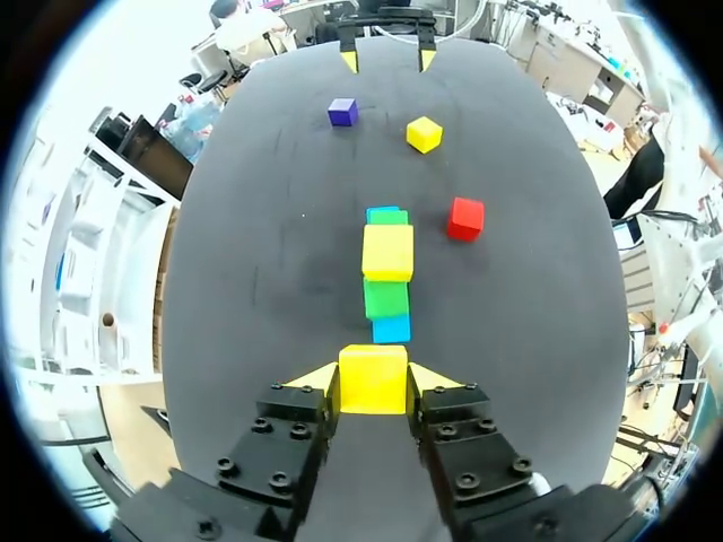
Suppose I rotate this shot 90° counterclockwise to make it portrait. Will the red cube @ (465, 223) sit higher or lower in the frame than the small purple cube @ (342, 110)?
higher
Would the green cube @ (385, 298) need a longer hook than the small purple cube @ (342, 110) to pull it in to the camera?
no
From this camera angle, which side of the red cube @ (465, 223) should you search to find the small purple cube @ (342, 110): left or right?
left
